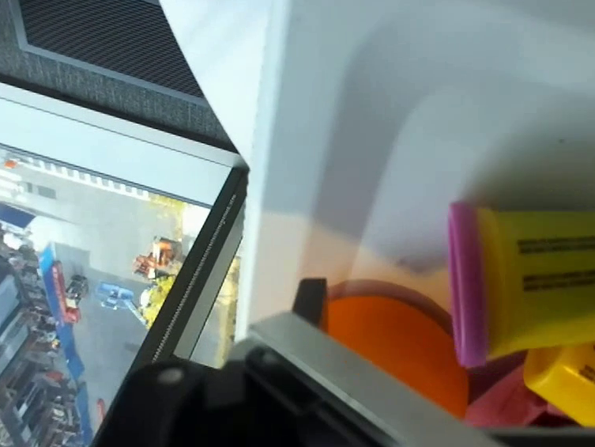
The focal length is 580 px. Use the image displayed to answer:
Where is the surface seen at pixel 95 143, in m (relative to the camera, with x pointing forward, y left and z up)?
(1.527, 0.497, 0.200)

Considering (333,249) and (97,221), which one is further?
(97,221)

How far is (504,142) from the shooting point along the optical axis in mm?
162

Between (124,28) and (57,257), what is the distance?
0.755 m

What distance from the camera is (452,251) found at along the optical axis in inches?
6.52

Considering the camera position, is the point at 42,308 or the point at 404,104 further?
the point at 42,308

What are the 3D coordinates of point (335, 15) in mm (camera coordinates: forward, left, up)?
(142, -9, 51)

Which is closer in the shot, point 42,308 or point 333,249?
point 333,249

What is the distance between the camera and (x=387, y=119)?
0.165 metres

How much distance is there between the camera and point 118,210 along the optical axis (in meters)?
1.645

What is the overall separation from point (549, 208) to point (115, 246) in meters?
1.676

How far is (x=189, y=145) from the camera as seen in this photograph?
1.463 meters

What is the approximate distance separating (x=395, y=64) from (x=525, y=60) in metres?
0.033

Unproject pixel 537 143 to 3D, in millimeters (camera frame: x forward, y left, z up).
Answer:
(160, -69, 23)

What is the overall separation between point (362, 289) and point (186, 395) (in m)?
0.137

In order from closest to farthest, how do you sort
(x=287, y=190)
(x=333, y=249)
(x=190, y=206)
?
(x=287, y=190) → (x=333, y=249) → (x=190, y=206)

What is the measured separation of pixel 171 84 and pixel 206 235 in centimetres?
35.3

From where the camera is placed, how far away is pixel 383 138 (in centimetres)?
17.1

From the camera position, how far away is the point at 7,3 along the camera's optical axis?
4.391 feet

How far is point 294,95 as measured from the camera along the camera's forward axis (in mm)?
163

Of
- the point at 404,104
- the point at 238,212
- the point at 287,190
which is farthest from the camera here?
the point at 238,212

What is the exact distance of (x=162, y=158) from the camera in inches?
59.19
